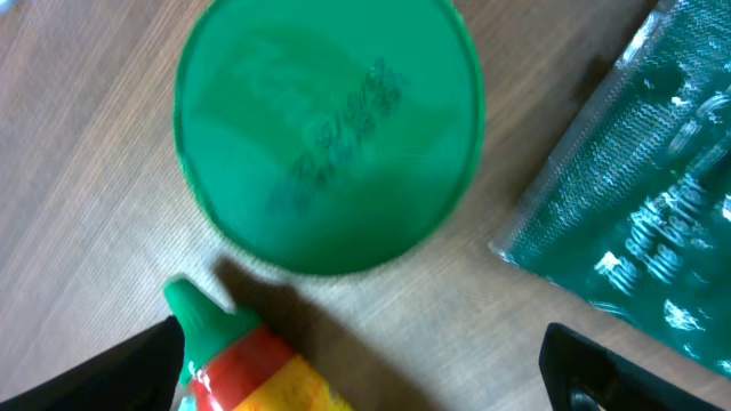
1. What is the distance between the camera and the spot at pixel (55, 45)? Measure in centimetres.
19.9 centimetres from the camera.
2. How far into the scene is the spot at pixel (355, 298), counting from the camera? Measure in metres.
0.169 metres.
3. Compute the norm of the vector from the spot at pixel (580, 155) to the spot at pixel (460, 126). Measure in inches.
Close to 2.4 inches.
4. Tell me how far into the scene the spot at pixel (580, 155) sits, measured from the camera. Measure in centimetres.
Maybe 12.6 centimetres.
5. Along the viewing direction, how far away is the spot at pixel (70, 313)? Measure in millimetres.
It's about 219 millimetres away.
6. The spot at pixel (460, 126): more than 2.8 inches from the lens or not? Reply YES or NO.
YES
